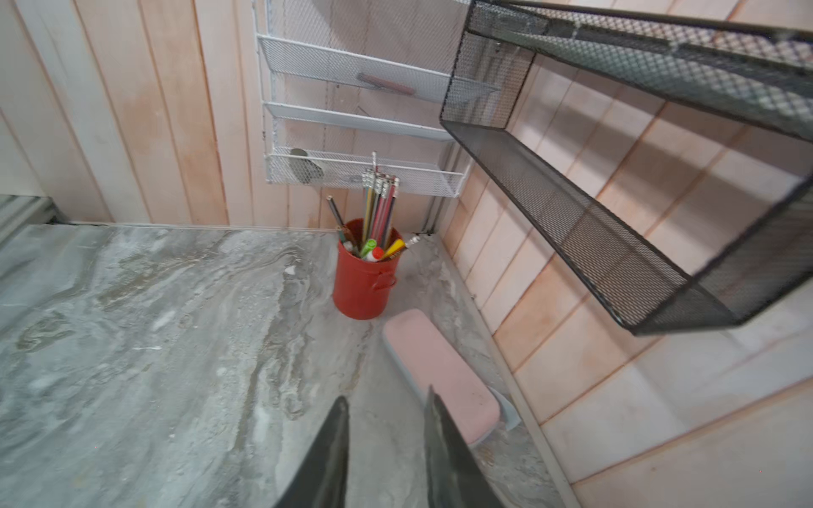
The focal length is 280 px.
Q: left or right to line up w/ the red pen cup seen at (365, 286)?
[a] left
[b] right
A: a
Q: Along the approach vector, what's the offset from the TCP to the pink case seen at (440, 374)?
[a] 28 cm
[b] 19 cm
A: b
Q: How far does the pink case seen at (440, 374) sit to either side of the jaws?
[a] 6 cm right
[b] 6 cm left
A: a
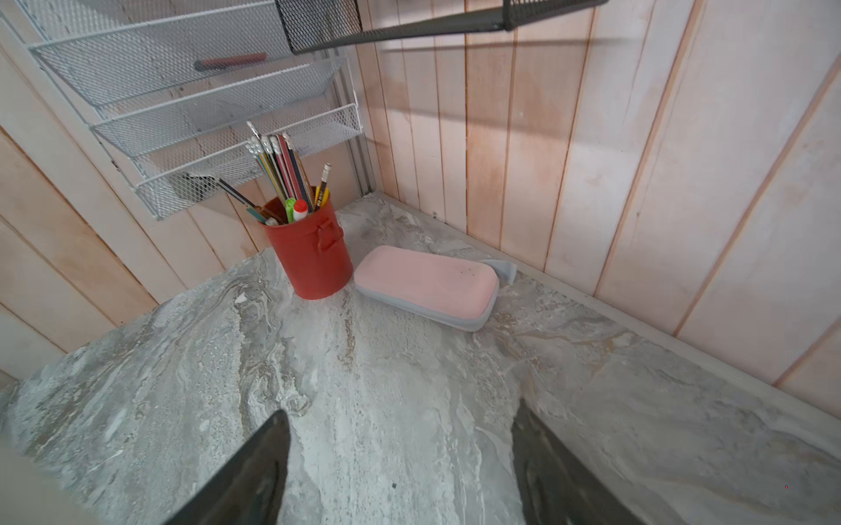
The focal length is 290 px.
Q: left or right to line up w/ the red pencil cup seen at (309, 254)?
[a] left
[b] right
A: a
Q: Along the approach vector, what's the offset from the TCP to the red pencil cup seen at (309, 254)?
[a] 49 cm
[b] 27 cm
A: b
